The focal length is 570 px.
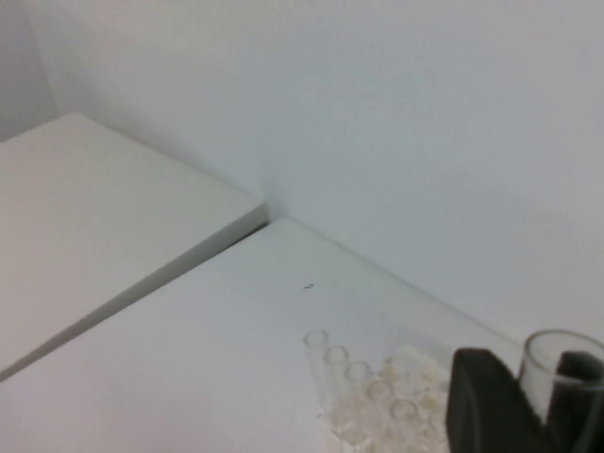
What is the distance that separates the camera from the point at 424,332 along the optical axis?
0.557 metres

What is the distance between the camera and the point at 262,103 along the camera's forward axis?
0.648 metres

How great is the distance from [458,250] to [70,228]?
1.567 ft

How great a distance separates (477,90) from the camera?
441mm

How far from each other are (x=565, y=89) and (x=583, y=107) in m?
0.017

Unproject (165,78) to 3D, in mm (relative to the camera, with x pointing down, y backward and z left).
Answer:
(-210, -780, 175)

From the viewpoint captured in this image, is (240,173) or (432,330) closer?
(432,330)

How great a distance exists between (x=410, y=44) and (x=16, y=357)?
47.2 cm

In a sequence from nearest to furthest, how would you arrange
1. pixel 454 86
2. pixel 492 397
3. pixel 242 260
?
pixel 492 397, pixel 454 86, pixel 242 260

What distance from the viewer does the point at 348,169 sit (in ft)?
1.969

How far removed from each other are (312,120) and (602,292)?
0.314 m

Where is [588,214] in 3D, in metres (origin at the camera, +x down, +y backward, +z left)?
(-0.014, -0.432, -0.221)

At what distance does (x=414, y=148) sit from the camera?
520 millimetres

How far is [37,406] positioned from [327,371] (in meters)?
0.270

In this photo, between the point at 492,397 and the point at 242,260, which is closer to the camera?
the point at 492,397

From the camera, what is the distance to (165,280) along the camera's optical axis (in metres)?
0.670

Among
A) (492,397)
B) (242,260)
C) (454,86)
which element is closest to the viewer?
(492,397)

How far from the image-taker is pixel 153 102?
84.1cm

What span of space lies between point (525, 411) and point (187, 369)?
0.490m

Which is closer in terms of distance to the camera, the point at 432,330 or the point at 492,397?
the point at 492,397

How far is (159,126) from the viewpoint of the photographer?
87.4cm

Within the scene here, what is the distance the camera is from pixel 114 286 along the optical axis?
0.637 m

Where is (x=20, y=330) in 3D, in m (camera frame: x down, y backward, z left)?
(0.102, -0.598, 0.285)
